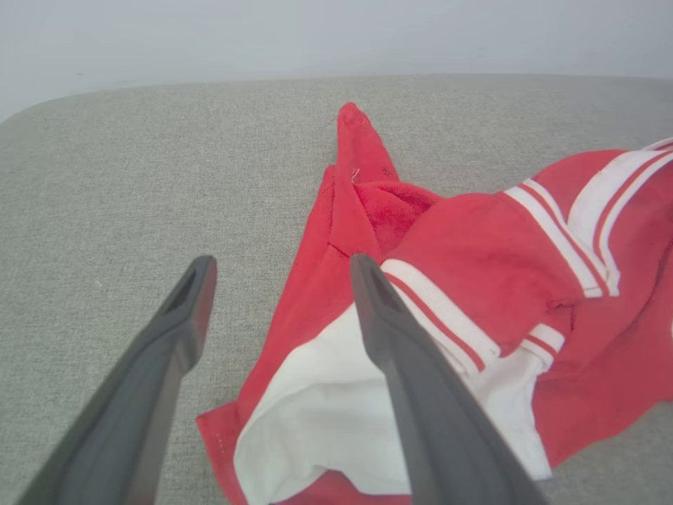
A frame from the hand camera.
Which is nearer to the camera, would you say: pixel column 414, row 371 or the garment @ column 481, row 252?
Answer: Of pixel column 414, row 371 and the garment @ column 481, row 252, the one in front from the camera's view is pixel column 414, row 371.
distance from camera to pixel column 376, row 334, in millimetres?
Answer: The range from the camera to pixel column 376, row 334 is 84 millimetres.
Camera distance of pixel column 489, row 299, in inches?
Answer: The depth of pixel column 489, row 299 is 6.4 inches.
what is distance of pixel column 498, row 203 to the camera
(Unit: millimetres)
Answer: Pixel column 498, row 203 sits 193 millimetres from the camera.
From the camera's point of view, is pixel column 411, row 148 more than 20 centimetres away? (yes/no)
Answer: Yes
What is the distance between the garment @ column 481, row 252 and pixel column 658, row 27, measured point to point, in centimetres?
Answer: In the real scene, the garment @ column 481, row 252 and pixel column 658, row 27 are separated by 68.8 centimetres, point to point.
